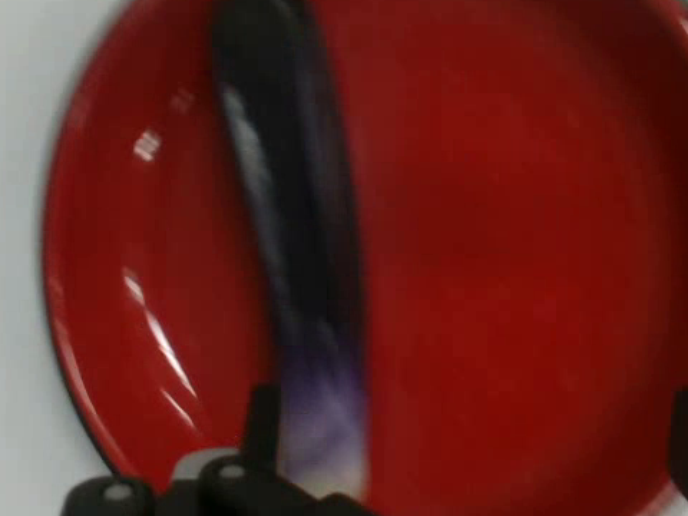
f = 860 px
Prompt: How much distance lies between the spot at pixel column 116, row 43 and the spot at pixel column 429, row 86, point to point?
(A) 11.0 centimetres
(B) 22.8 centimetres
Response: A

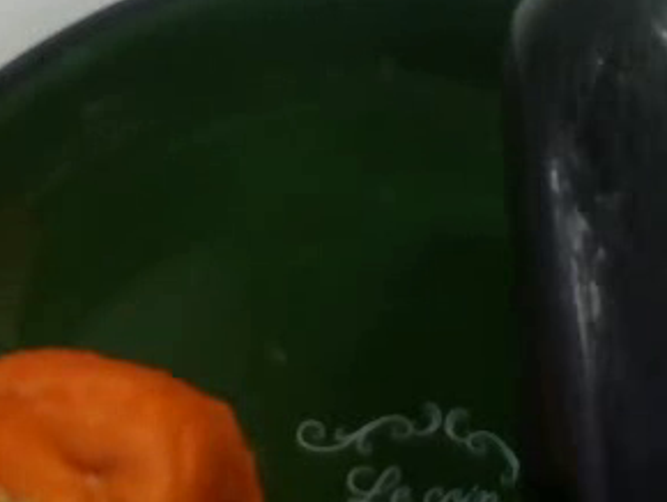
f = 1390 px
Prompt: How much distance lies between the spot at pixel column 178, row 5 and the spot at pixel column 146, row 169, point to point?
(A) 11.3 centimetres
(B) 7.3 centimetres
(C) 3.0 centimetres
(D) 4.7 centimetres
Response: C

